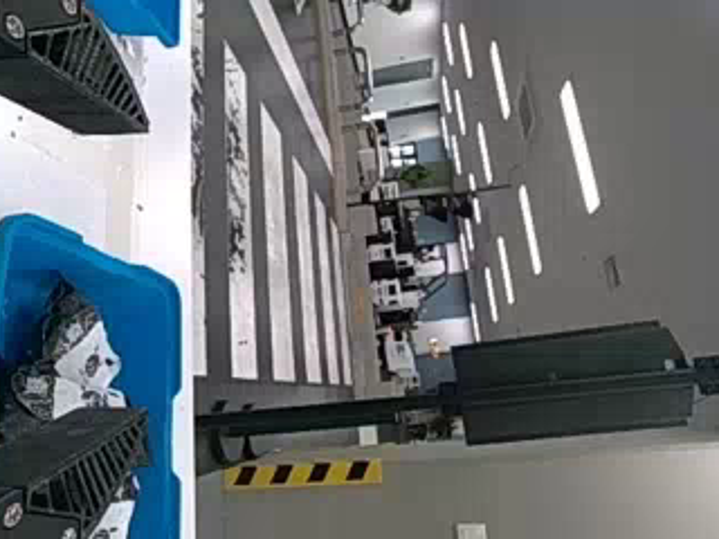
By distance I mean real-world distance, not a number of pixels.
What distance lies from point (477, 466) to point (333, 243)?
451.7cm

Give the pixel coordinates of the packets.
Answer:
(79,355)

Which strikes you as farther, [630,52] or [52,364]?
[630,52]

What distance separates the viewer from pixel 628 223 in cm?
392.5

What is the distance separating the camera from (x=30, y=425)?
34.2 cm

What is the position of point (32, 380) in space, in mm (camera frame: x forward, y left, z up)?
(358, 253, -86)

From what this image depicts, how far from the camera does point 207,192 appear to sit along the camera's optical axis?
2670mm

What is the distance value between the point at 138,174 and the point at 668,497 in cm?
241.9

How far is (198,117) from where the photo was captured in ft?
8.783

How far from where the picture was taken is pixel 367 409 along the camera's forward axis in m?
1.668

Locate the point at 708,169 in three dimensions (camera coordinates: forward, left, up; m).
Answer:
(2.836, -1.939, 0.559)

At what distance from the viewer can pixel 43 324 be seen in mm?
411

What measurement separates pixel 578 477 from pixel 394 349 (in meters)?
6.462

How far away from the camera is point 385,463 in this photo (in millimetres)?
2321

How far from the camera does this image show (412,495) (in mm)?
2259

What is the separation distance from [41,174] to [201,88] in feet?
8.449

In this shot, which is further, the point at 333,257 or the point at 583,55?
the point at 333,257

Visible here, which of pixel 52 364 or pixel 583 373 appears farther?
pixel 583 373
